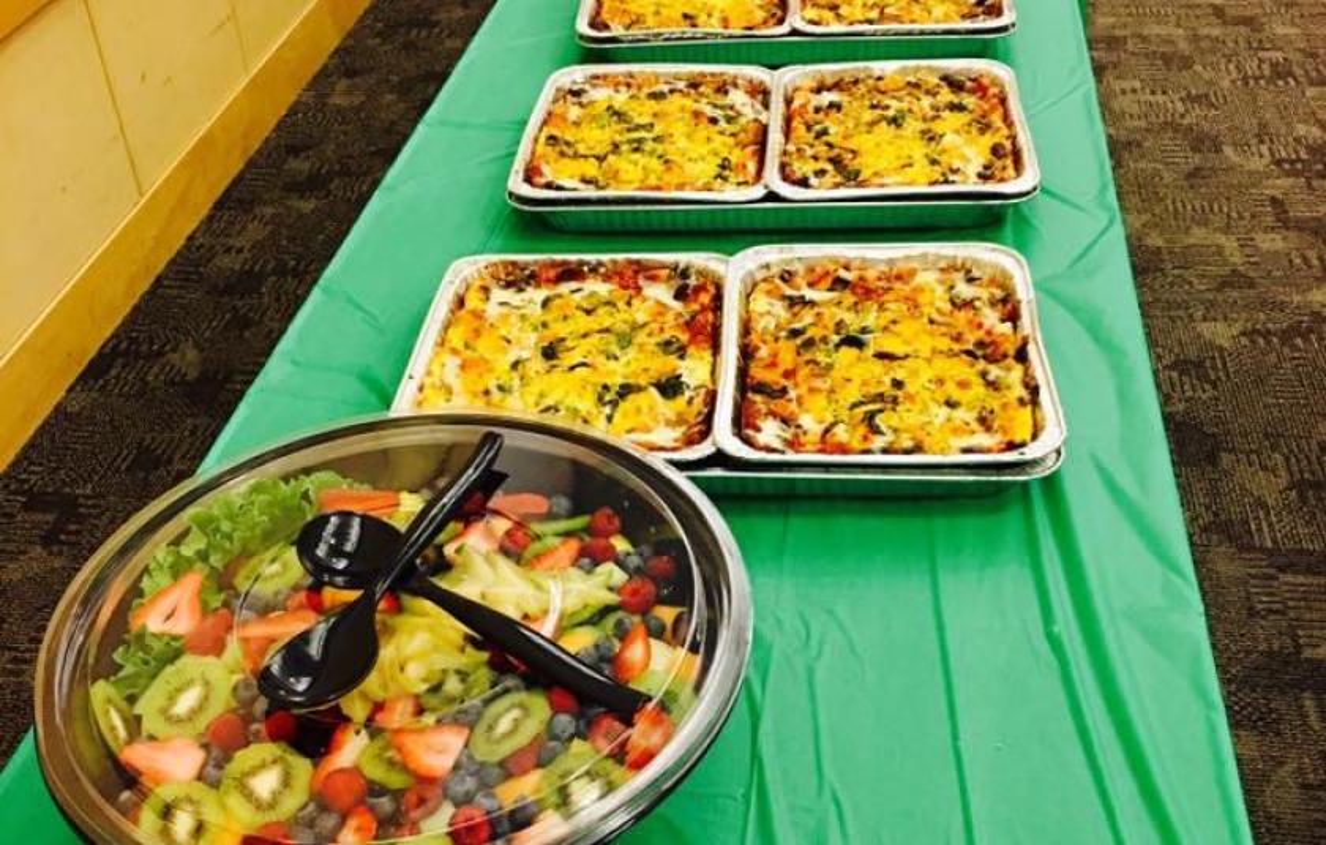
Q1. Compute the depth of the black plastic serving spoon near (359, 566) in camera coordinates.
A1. Approximately 110.5 centimetres.

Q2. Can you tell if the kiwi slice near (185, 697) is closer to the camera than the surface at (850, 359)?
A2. Yes.

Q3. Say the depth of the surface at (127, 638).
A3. Approximately 110.1 centimetres.

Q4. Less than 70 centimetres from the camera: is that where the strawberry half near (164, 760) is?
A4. No.

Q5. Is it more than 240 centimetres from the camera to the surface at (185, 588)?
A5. No.

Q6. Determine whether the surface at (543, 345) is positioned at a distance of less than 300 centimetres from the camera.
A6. Yes.

